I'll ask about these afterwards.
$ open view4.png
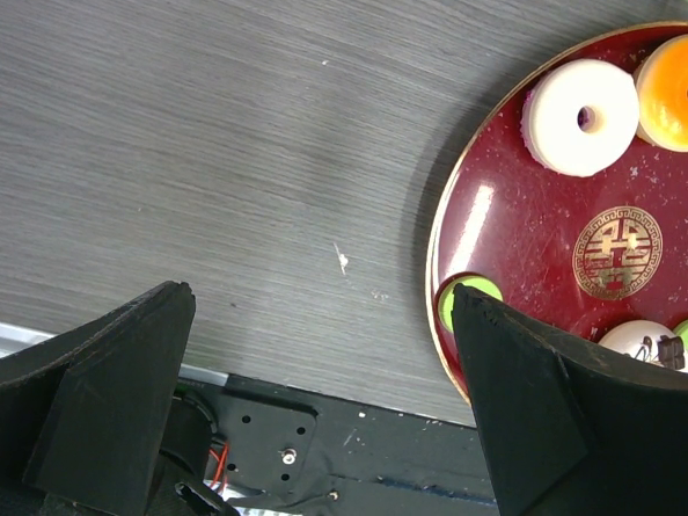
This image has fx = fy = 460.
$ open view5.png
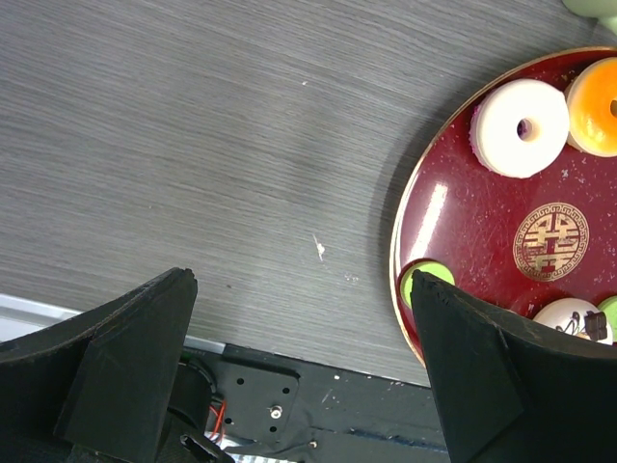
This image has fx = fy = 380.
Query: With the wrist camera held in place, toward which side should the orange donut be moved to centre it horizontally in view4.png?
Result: Left.
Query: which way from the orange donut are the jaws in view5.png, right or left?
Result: Left.
